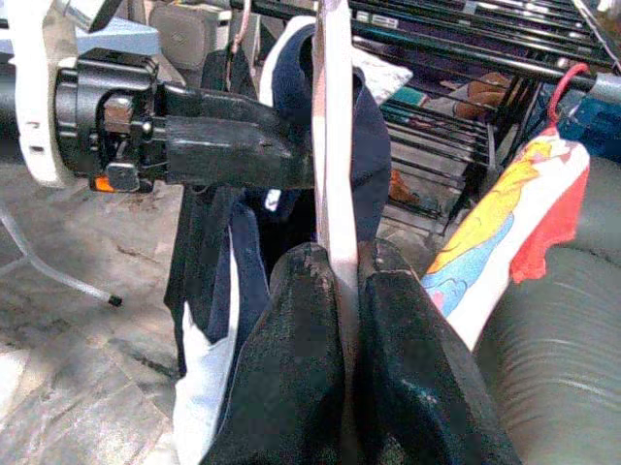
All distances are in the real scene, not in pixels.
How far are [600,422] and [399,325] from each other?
0.588m

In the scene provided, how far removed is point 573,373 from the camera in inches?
21.30

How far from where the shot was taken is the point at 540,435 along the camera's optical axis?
48.5cm

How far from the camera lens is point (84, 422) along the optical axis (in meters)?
0.761

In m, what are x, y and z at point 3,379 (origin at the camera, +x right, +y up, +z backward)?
(-0.628, -0.311, -0.796)

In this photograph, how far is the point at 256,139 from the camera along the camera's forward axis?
0.514 feet

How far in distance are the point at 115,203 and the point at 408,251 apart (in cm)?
98.1

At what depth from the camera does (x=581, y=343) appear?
1.934 ft

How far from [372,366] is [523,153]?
16.33 inches

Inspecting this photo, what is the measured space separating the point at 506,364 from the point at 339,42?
2.089ft

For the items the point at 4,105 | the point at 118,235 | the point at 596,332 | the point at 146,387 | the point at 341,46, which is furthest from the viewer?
the point at 118,235

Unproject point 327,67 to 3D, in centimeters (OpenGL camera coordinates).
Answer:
(0.4, 3.7, -9.1)

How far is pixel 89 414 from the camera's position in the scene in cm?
77.4

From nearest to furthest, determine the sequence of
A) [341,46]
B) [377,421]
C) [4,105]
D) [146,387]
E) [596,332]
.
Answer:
[377,421], [341,46], [4,105], [596,332], [146,387]

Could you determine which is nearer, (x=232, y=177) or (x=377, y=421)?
(x=377, y=421)

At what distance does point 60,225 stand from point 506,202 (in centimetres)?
121.7

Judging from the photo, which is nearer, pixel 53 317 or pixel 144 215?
pixel 53 317

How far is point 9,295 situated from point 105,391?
0.377 m

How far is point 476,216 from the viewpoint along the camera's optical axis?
405mm

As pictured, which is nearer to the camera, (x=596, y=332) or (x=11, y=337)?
(x=596, y=332)

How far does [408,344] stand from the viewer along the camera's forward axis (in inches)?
2.39

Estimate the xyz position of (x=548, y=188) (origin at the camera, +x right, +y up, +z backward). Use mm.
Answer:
(246, 40, -400)

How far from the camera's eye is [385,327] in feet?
0.209
